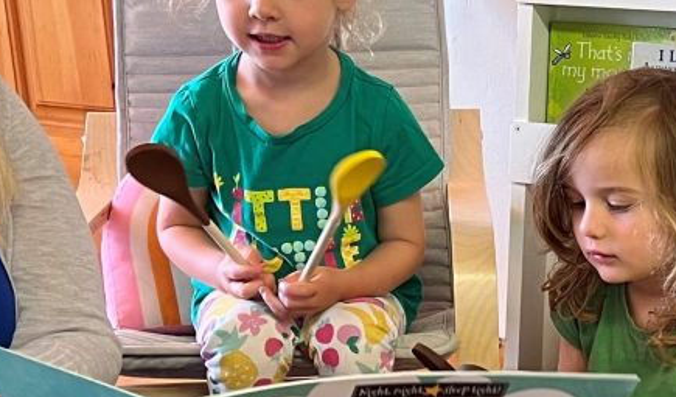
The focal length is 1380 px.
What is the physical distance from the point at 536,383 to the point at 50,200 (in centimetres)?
63

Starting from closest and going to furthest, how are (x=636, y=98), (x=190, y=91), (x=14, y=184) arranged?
(x=14, y=184)
(x=636, y=98)
(x=190, y=91)

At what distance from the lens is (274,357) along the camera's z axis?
70.5 inches

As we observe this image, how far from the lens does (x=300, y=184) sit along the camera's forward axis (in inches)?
74.4

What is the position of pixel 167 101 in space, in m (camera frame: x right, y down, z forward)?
(-0.27, -0.15, 2.22)

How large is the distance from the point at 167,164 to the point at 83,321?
190 mm

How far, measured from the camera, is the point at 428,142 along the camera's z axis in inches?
75.6

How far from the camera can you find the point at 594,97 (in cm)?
170

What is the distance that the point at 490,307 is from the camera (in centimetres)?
205

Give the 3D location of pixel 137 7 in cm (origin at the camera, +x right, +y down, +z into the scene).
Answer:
(-32, -31, 222)

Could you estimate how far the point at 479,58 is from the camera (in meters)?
2.67

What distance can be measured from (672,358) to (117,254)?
2.80 ft

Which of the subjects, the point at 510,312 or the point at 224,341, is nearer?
the point at 224,341

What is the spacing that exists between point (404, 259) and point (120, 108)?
61cm

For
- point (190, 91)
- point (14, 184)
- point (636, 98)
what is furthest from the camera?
point (190, 91)

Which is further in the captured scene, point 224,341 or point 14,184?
point 224,341

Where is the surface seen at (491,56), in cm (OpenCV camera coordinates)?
(30, -27, 266)

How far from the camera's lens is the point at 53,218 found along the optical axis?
4.66 ft

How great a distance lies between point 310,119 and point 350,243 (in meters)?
0.18

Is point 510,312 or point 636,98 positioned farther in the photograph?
point 510,312

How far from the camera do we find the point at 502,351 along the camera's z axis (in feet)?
8.73

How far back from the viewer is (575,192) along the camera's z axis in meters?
1.70

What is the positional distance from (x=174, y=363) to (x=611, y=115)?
2.40ft
